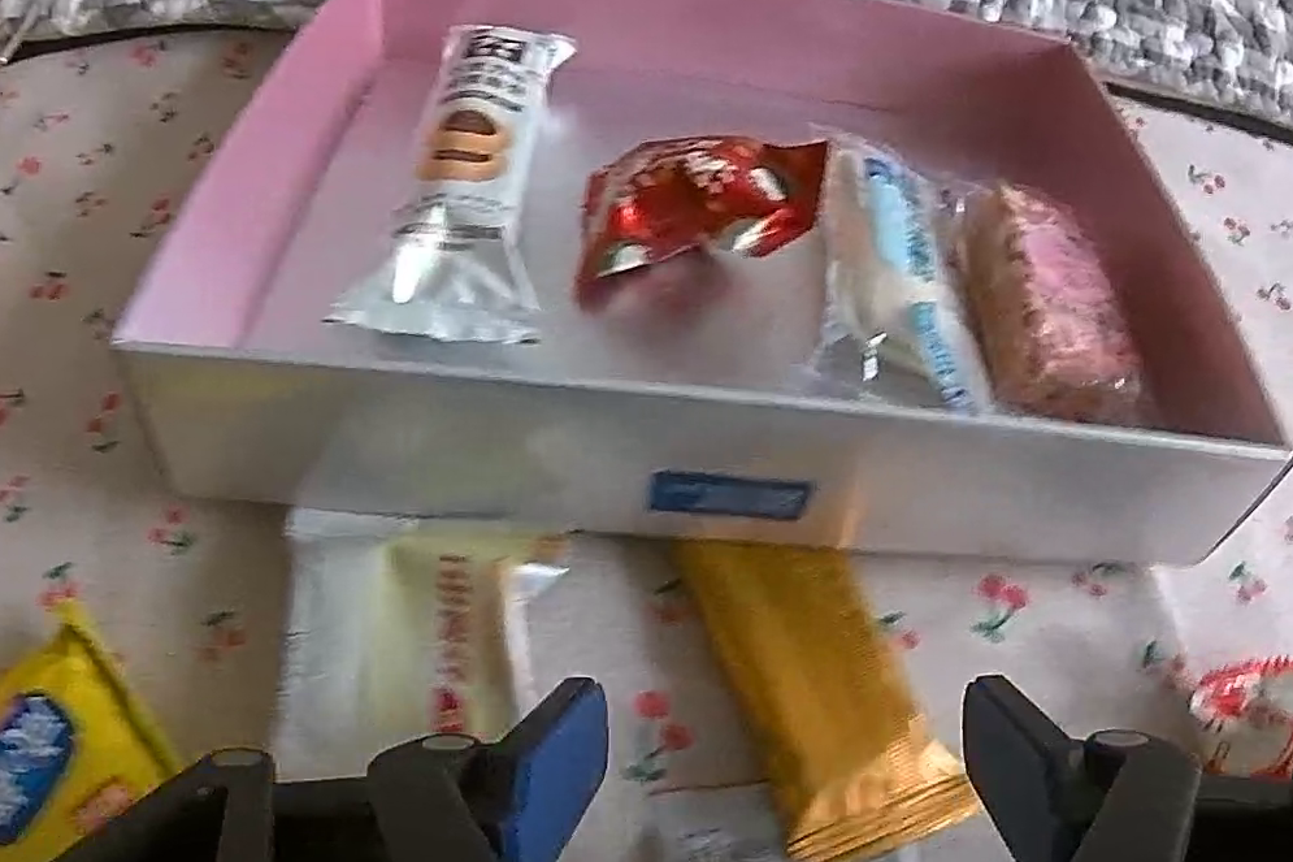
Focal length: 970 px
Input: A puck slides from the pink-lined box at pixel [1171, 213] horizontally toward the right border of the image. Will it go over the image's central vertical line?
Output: no
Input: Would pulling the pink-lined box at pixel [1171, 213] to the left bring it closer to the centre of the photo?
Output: yes
